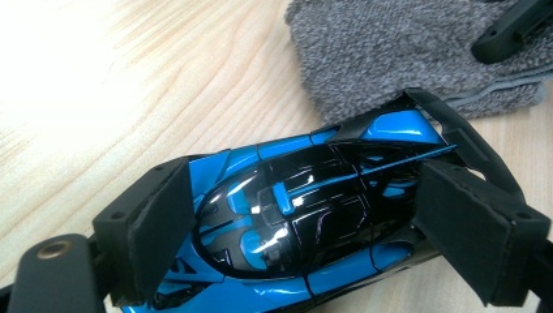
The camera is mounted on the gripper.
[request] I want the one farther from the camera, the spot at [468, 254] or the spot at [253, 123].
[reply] the spot at [253, 123]
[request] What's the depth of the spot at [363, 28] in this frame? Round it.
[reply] 6 inches
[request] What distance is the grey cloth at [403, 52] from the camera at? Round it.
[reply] 6 inches
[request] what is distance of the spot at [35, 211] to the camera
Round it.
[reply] 5 inches
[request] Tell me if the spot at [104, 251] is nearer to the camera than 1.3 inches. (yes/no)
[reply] no
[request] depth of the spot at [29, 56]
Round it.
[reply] 7 inches
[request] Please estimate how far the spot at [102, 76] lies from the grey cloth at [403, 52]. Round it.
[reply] 7 inches
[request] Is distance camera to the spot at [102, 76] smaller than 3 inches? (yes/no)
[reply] no
